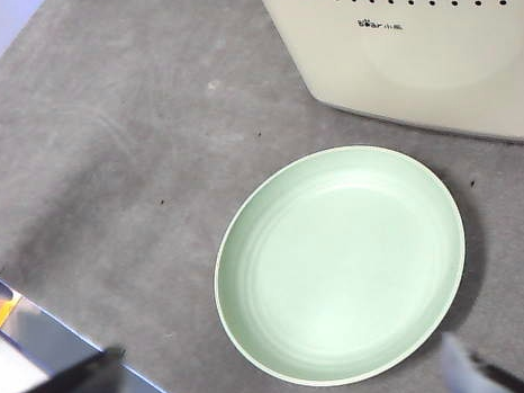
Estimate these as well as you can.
- which direction does the pale mint-green plate at <341, 256> need to be dragged to reach the toaster, right or left?
= right
- For moving the toaster to the pale mint-green plate at <341, 256>, state the direction in the image: up or down.
= down
- So the gripper opens to 30cm. Is the pale mint-green plate at <341, 256> too wide for it? Yes or no?
= No.
